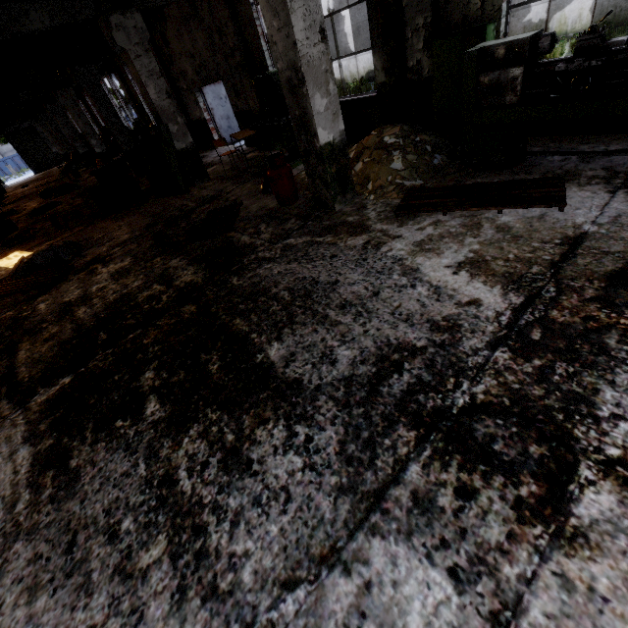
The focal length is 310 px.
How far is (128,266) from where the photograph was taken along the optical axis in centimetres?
604

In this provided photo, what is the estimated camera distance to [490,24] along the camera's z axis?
4855 mm

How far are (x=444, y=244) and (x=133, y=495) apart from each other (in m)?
3.94

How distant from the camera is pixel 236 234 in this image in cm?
580

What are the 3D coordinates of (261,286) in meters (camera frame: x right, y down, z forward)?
(-0.70, -0.37, 4.19)

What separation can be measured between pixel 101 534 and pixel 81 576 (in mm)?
234

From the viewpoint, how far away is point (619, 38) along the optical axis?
345cm

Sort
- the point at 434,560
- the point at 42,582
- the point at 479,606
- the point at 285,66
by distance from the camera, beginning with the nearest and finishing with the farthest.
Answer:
the point at 479,606 → the point at 434,560 → the point at 42,582 → the point at 285,66

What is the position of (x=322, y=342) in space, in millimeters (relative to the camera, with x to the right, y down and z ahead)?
(82, 285, 3088)

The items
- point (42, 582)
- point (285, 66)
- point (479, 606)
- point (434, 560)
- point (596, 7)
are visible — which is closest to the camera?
point (479, 606)

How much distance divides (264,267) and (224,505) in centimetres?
312

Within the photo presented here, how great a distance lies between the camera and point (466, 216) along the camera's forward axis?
4.13 m

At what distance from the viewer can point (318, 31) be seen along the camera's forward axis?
13.5 feet

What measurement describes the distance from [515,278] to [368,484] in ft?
7.84

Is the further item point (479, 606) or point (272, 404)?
point (272, 404)

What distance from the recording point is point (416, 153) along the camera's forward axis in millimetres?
5516

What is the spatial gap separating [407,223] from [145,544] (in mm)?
4382

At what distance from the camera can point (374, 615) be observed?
1.56 meters

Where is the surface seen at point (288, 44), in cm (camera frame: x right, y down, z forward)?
(-32, -349, 407)

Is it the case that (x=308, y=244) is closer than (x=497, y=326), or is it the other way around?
(x=497, y=326)

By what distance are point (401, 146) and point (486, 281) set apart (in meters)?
3.60

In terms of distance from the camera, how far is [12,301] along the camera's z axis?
6.28m

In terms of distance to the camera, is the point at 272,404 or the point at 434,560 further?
the point at 272,404
